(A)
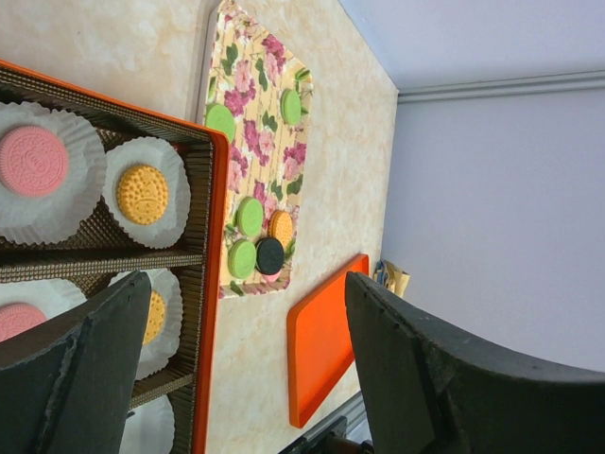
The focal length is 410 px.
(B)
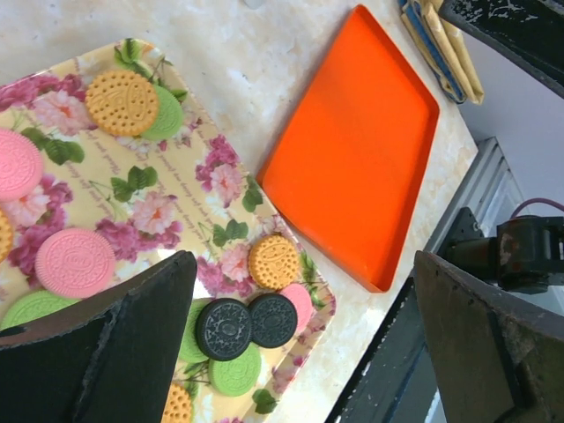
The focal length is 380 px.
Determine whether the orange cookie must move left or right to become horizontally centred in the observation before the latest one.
right
